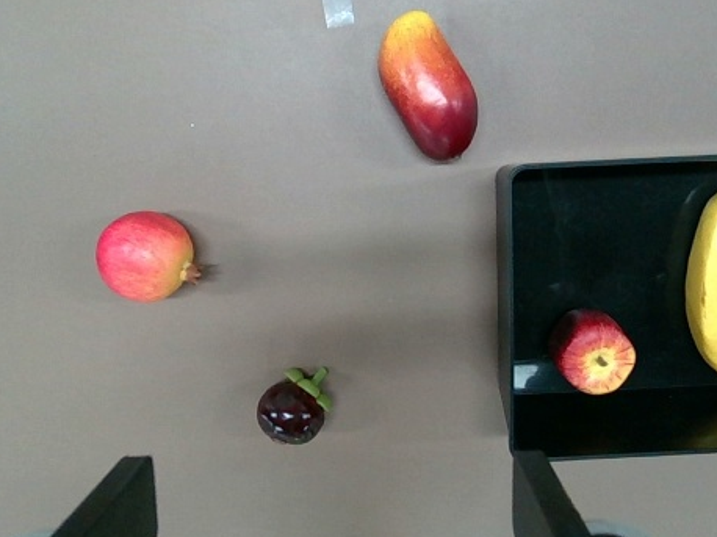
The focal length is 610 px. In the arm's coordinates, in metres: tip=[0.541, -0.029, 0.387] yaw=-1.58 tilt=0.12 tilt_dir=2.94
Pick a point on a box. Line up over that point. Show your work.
Box: at (595, 232)
Going straight down, the gripper lands at: (374, 217)
Error right in the picture ≈ 0.200 m
Error up in the picture ≈ -0.018 m
Picture right, in the arm's axes = (cos(yaw), sin(yaw)) = (cos(-1.58), sin(-1.58)) = (-0.009, -1.000)
Picture up, in the arm's axes = (-sin(yaw), cos(yaw)) = (1.000, -0.009)
Move = error right × picture right + error up × picture up = 0.200 × (-0.009, -1.000) + (-0.018) × (1.000, -0.009) = (-0.020, -0.200) m
Goal = tip + move = (0.541, -0.029) + (-0.020, -0.200) = (0.521, -0.229) m
Distance to move = √((-0.020)² + (-0.200)²) = 0.201 m
Lined up already (within 0.02 m)? 0.201 ≥ 0.02, so no
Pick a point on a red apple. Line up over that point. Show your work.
Red apple: at (592, 349)
Going straight down, the gripper lands at: (374, 217)
Error right in the picture ≈ 0.182 m
Error up in the picture ≈ -0.105 m
Picture right, in the arm's axes = (cos(yaw), sin(yaw)) = (cos(-1.58), sin(-1.58)) = (-0.009, -1.000)
Picture up, in the arm's axes = (-sin(yaw), cos(yaw)) = (1.000, -0.009)
Move = error right × picture right + error up × picture up = 0.182 × (-0.009, -1.000) + (-0.105) × (1.000, -0.009) = (-0.107, -0.181) m
Goal = tip + move = (0.541, -0.029) + (-0.107, -0.181) = (0.434, -0.210) m
Distance to move = √((-0.107)² + (-0.181)²) = 0.210 m
Lined up already (within 0.02 m)? 0.210 ≥ 0.02, so no
